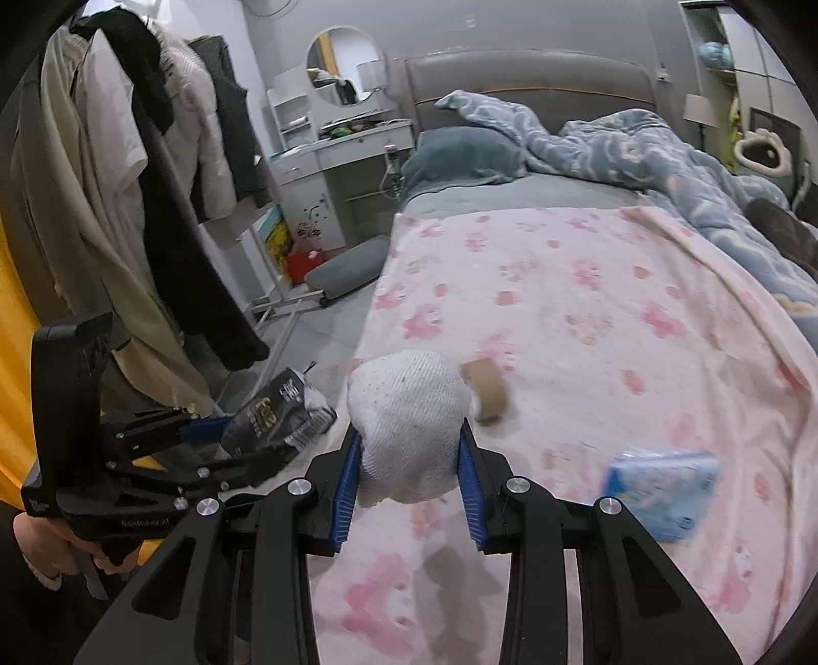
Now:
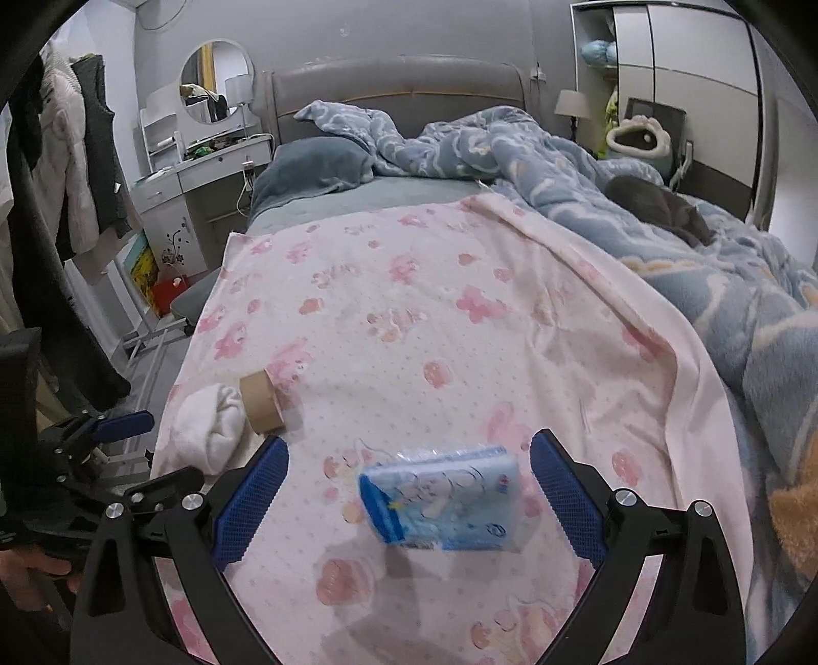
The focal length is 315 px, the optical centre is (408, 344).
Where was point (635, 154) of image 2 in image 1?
[761, 170]
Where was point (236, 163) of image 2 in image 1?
[377, 146]
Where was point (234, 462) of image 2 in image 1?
hidden
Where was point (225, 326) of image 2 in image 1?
[410, 306]
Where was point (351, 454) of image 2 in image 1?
[567, 448]
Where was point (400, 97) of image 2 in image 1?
[536, 92]
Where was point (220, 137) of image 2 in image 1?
[356, 120]
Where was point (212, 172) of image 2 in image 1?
[352, 153]
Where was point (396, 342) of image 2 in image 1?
[596, 346]
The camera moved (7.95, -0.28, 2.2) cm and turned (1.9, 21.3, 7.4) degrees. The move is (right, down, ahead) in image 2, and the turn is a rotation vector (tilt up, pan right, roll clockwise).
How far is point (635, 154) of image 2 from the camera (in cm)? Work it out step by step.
Match in image 1: (761, 170)
Lens distortion: too large to triangulate
Estimated depth ≈ 106.3 cm
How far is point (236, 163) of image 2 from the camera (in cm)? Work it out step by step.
Match in image 1: (377, 146)
Lens distortion: too large to triangulate
Estimated depth ≈ 112.1 cm
